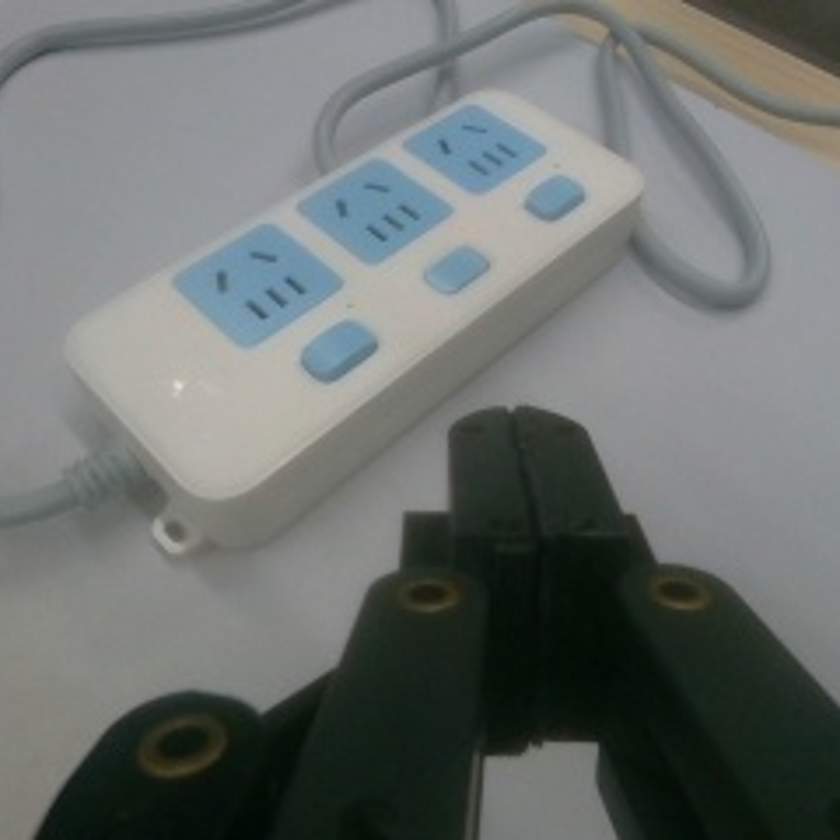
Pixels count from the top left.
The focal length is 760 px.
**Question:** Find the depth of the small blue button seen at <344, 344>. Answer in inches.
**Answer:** 7.5 inches, roughly.

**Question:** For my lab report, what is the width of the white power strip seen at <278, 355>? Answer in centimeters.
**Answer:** Close to 7.3 centimeters.

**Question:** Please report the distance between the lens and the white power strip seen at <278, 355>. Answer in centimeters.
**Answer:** 18.9 centimeters, roughly.

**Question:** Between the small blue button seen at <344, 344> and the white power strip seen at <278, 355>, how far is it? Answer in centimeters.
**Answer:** They're about 1.7 centimeters apart.

